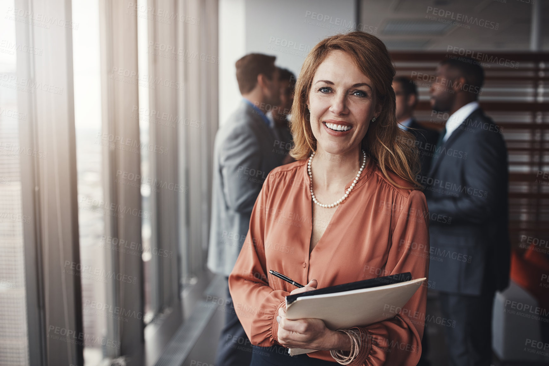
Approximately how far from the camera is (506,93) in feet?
15.3

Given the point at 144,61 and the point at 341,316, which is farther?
the point at 144,61

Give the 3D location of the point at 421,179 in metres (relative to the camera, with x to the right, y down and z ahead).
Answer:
(0.95, -0.02, 2.43)

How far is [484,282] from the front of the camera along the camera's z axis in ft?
7.68

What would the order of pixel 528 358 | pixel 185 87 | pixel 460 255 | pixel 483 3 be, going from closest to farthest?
pixel 460 255, pixel 528 358, pixel 185 87, pixel 483 3

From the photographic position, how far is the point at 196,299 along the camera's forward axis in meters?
3.95

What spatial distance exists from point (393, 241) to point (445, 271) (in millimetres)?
1463

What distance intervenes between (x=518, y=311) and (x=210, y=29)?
14.4 ft

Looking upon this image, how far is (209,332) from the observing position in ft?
10.9

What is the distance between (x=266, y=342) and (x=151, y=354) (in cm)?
187

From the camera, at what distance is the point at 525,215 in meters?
4.82

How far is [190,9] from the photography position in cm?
405

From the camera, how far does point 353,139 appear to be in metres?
1.21

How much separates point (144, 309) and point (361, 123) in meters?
2.28

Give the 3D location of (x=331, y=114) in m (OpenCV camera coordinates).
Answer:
(0.18, -0.22, 1.19)

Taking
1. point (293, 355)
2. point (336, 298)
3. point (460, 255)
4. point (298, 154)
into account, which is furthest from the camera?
point (460, 255)

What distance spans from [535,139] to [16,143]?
5.46 metres

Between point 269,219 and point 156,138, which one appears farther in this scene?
point 156,138

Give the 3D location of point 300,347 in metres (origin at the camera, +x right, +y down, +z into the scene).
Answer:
(0.08, 0.49, 1.11)

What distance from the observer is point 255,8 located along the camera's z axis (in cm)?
393

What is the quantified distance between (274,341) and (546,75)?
5148 mm

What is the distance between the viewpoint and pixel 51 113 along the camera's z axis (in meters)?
1.69

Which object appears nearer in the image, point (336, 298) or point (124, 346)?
point (336, 298)
